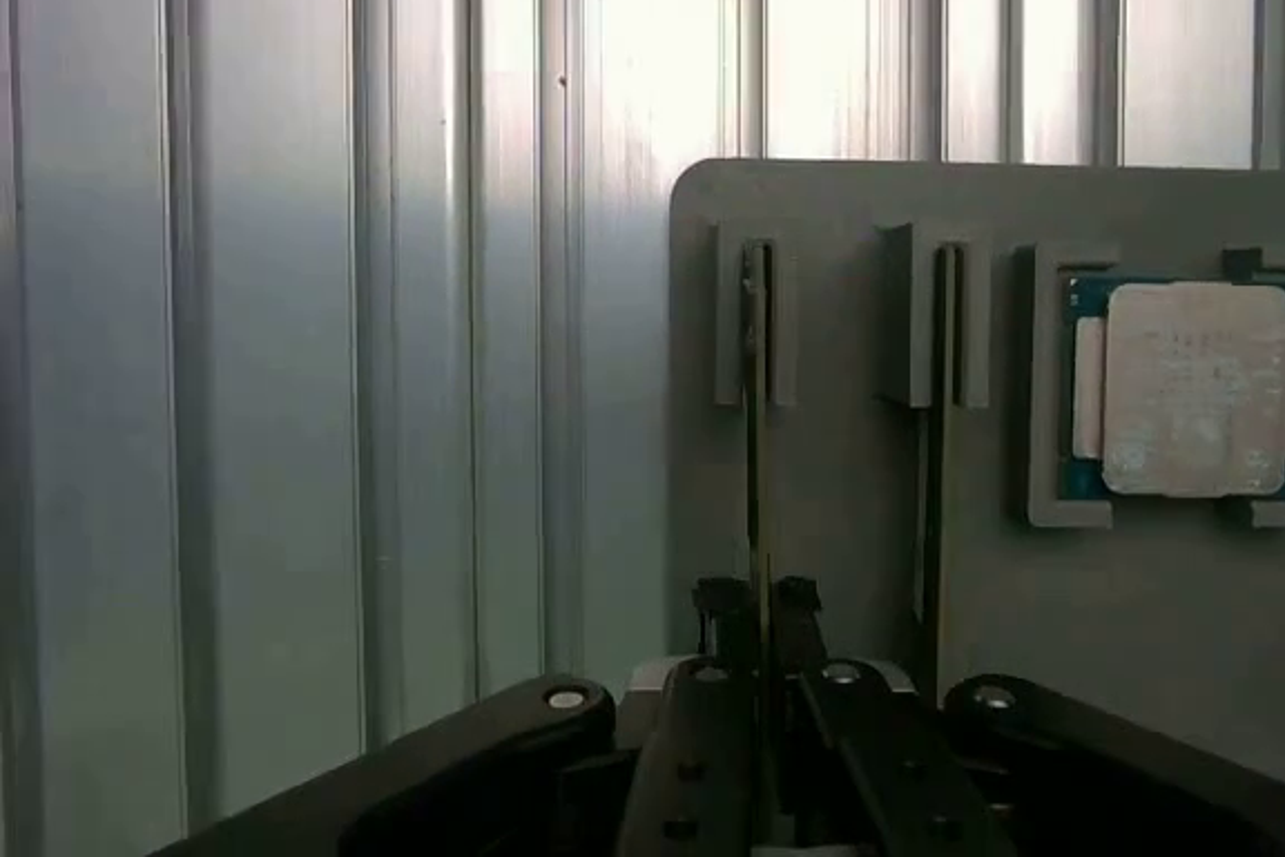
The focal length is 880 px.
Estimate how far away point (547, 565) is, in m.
0.193
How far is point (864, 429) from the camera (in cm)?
18.7
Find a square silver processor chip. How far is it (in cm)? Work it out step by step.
Pixel: (1196, 416)
Edges: (1197, 495), (1206, 283)
Size in pixels = sqrt((1206 - 1197)**2 + (495 - 283)**2) = 212 px
Real size ~ 4.3 cm
Distance from the camera = focal length * real size / size in pixels = 880 * 4.3 / 212 = 17.8 cm
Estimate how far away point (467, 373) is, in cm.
19.1
